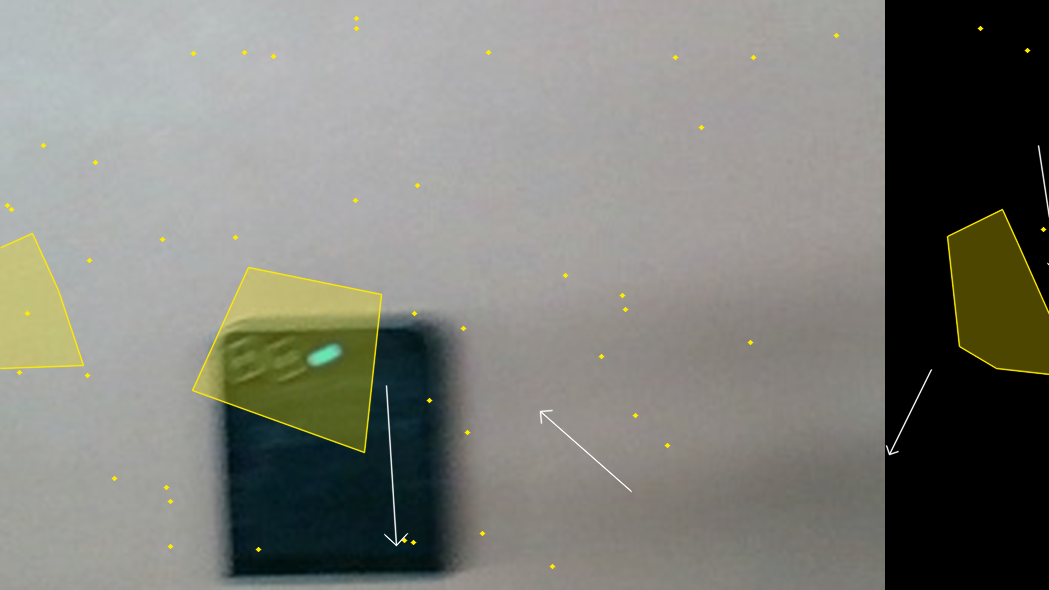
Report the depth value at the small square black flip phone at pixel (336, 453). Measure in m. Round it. 0.38 m or so.
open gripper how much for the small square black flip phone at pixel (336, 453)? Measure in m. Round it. Somewhere near 0.07 m.
